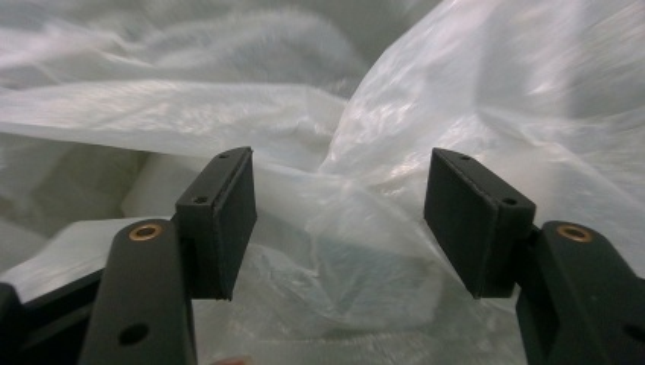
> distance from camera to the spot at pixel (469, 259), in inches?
Somewhere near 3.5 inches.
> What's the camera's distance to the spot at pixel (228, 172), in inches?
Around 3.6 inches.
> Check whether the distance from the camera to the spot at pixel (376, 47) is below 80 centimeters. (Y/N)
Y
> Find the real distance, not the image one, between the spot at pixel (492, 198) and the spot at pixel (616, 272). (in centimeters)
Roughly 2.7 centimeters in a straight line.
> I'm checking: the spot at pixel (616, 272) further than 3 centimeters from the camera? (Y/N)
Y
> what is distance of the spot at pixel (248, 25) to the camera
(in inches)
That's 12.4 inches.
